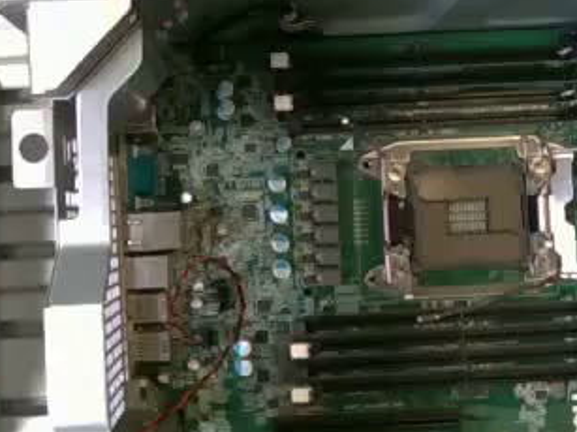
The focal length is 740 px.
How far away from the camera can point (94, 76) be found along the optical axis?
224 mm

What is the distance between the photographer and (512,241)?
0.37 meters

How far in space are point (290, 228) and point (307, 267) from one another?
0.02 metres

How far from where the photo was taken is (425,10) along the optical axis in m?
0.34

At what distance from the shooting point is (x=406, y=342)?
0.36 meters

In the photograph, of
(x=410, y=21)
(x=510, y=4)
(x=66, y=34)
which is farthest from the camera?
(x=410, y=21)

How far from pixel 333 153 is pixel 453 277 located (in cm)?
8.4

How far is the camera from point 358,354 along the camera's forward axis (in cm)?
36.3

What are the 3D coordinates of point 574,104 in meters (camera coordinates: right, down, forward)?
(0.139, -0.055, 0.366)

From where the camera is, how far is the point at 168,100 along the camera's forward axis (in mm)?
361

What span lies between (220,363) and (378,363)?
0.08m

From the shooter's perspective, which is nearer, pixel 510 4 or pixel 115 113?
pixel 115 113

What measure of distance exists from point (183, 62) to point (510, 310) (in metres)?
0.20

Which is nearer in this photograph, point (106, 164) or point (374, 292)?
point (106, 164)

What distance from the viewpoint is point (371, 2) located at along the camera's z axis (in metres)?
0.32

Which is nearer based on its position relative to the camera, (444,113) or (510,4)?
(510,4)

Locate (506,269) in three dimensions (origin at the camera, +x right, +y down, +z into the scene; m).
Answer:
(0.106, 0.026, 0.368)

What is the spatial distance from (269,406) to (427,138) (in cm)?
15.2

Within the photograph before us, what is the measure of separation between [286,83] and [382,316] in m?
0.12

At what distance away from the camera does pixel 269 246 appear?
0.36 meters

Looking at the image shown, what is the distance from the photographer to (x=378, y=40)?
366 millimetres

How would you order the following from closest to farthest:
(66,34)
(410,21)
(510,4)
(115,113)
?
1. (66,34)
2. (115,113)
3. (510,4)
4. (410,21)

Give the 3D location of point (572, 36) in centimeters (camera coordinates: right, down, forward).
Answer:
(13.7, -8.7, 36.2)
